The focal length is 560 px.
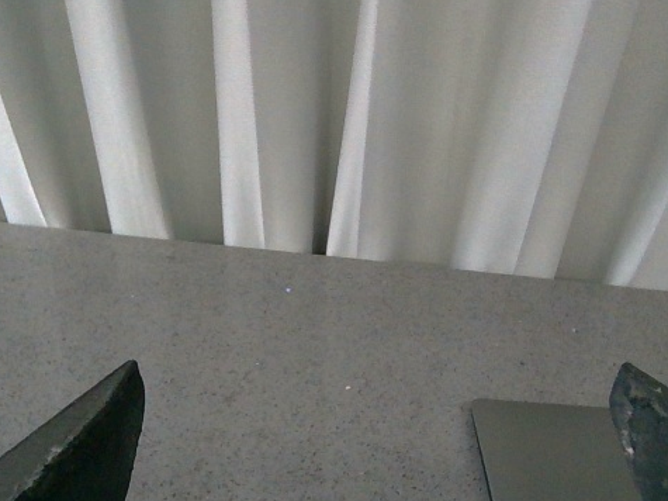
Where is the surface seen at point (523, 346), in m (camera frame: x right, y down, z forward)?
(0.189, 0.096, 0.560)

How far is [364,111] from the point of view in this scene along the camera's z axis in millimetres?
567

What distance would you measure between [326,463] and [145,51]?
44.6 cm

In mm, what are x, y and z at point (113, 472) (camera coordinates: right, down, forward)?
(-34, 34, 84)

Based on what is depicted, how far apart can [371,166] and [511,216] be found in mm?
167

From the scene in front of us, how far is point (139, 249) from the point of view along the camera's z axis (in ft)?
2.19

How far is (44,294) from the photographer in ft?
1.90

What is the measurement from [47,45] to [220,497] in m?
0.52

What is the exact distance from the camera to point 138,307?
0.57 meters

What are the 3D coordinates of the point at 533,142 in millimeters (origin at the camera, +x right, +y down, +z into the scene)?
(203, -109, 578)

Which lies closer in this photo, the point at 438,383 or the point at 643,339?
the point at 438,383

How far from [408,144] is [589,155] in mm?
186

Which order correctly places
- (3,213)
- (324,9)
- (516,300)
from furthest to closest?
(3,213) > (516,300) > (324,9)

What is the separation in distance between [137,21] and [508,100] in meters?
0.38

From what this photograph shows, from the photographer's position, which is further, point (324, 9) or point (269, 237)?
point (269, 237)

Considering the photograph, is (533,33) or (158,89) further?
(158,89)

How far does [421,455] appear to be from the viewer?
0.43m

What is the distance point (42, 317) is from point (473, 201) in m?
0.48

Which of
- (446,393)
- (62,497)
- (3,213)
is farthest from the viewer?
(3,213)

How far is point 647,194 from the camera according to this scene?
2.037 feet

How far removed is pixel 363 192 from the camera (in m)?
0.62

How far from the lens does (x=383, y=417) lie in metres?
0.47

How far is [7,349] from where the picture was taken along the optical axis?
50.5 centimetres
